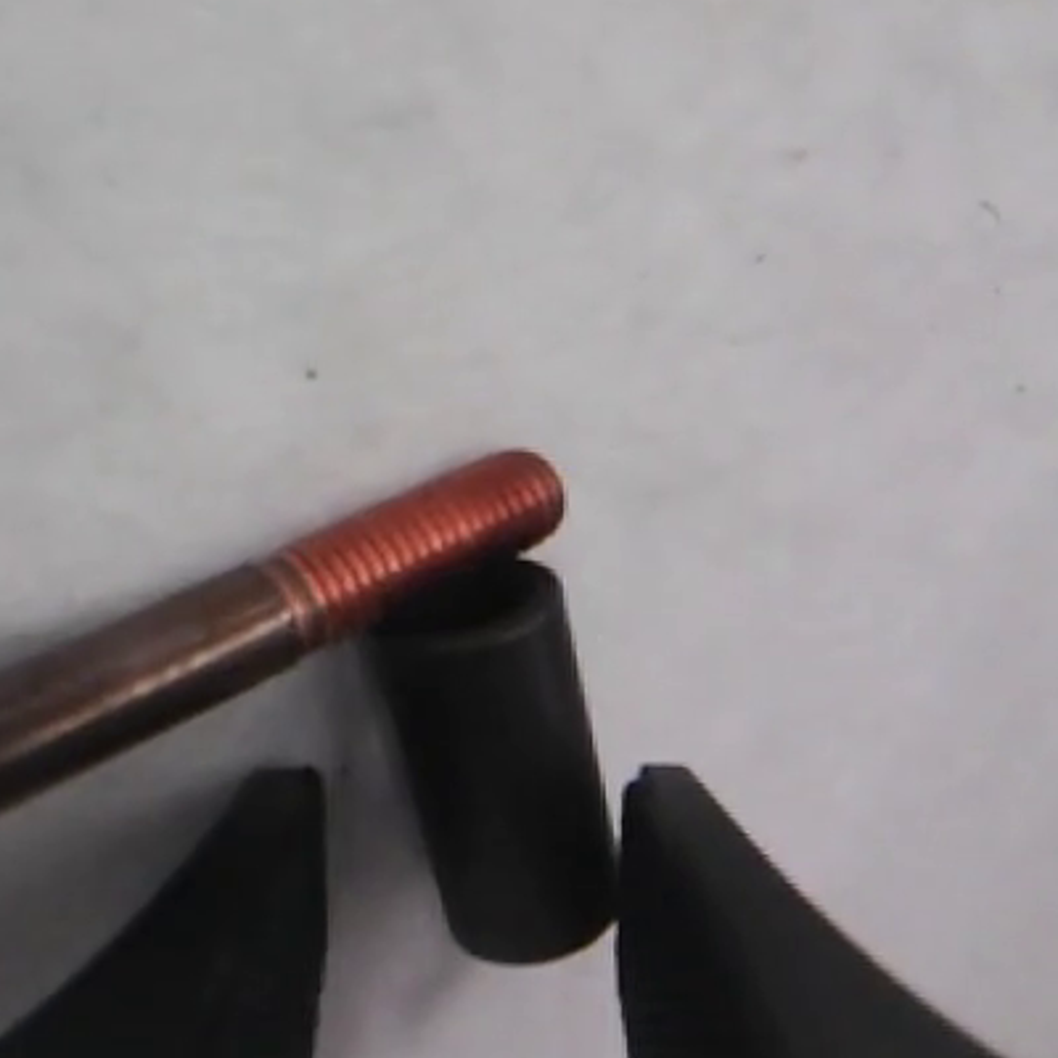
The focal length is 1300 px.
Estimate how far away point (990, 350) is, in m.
0.160
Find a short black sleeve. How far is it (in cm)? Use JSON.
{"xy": [498, 755], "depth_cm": 11.5}
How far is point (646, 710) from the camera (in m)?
0.145
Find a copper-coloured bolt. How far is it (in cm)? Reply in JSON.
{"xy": [83, 702], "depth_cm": 10.1}
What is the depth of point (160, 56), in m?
0.105
